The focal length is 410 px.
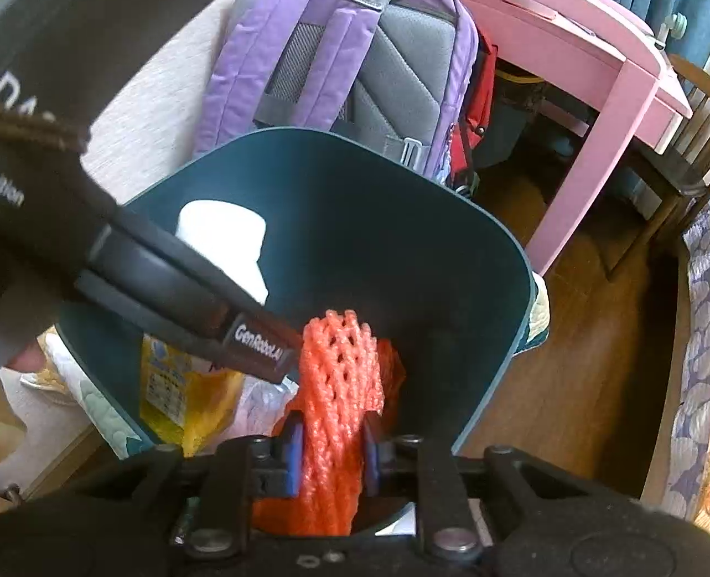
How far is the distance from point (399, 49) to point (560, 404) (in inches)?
34.59

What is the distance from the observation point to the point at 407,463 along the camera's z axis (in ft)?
0.30

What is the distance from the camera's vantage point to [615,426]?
87.1 cm

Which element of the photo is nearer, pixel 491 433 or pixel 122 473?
pixel 122 473

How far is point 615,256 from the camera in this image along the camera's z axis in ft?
4.13

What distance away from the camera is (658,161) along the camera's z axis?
934 mm

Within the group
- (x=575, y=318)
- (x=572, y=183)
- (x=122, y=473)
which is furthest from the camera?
(x=575, y=318)

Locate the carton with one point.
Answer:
[222, 258]

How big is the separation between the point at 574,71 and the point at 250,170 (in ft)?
1.62

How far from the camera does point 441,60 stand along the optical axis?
0.35 m

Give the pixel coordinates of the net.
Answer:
(338, 391)

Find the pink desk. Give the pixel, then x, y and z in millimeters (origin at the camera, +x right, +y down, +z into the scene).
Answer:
(592,42), at (333, -351, 427)

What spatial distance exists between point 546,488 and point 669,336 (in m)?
1.42

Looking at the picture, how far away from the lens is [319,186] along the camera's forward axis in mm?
308

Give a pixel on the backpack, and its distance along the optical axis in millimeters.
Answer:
(355, 53), 352 millimeters

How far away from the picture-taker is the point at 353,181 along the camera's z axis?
294 mm

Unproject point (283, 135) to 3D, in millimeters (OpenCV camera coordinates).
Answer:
(-50, -110, 278)

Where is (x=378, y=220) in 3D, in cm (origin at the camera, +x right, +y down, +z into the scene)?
(1.8, -5.0, 30.3)

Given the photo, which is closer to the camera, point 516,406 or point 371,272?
point 371,272

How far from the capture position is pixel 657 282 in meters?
1.21

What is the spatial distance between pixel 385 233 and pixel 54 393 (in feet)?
1.93
